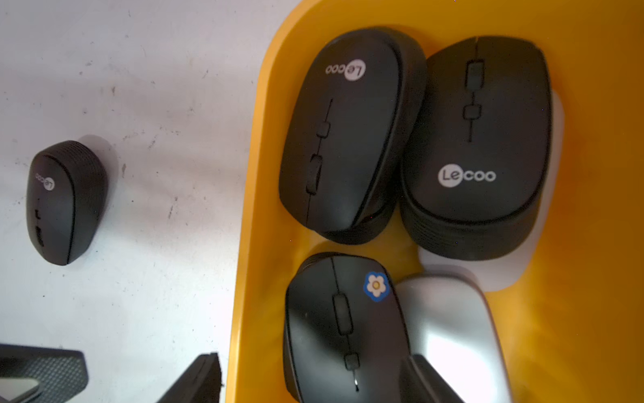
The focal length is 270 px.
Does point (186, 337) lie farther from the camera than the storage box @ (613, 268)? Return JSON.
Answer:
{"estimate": true}
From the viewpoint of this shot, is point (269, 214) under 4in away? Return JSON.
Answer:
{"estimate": false}
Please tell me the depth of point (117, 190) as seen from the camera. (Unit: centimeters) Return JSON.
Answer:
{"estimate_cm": 22.7}
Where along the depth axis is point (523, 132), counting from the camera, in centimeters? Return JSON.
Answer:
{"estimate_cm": 11.5}
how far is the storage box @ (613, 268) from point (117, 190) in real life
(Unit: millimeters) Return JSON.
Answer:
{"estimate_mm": 315}
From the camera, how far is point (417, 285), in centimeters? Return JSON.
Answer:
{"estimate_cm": 14.3}
